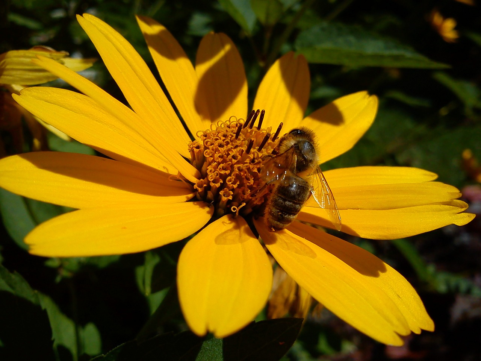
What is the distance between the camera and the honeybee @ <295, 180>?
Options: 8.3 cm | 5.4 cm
8.3 cm
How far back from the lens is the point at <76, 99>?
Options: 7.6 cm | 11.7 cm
7.6 cm
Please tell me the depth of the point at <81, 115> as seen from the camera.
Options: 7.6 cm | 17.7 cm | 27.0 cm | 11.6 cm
7.6 cm
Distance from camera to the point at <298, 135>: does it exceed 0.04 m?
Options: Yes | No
Yes
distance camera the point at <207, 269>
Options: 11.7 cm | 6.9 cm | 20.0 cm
6.9 cm
